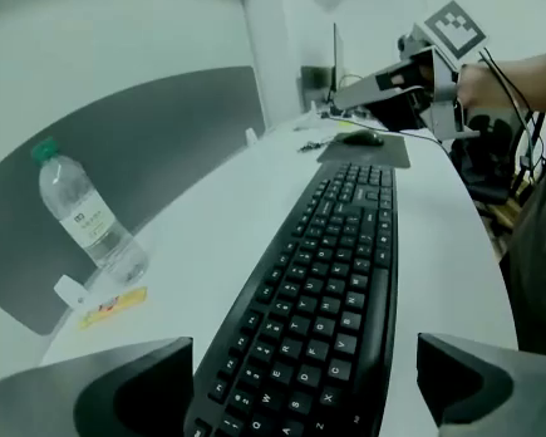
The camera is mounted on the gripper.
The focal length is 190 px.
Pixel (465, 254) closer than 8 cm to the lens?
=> no
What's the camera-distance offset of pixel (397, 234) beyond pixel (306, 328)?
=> Relative to pixel (306, 328), pixel (397, 234) is further back by 6 cm.
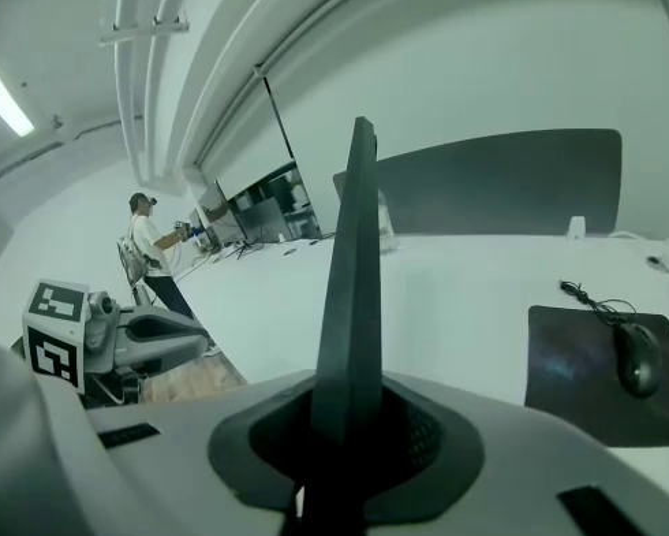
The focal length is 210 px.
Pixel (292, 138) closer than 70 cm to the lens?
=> no
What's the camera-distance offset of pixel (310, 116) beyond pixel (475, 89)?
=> Relative to pixel (475, 89), pixel (310, 116) is further back by 47 cm.
